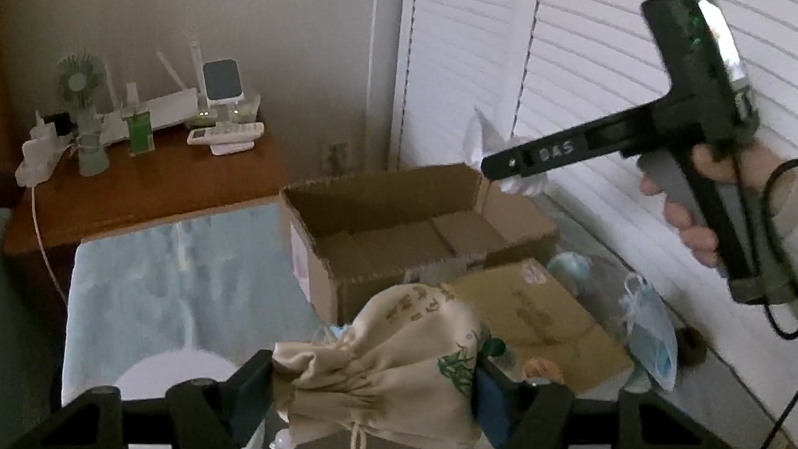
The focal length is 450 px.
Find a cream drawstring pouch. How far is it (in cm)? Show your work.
Location: (398, 377)
Endpoints: (273, 373), (474, 365)
Size in pixels = √((474 − 273)² + (373 − 365)²) = 201 px
True size ≈ 6.0 cm
Depth = focal length × true size / size in pixels = 450 × 6.0 / 201 = 13.4 cm
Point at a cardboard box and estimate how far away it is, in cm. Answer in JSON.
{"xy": [526, 309], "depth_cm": 31.5}
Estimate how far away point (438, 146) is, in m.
0.919
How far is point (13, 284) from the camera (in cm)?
54.0
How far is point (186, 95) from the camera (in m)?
0.808
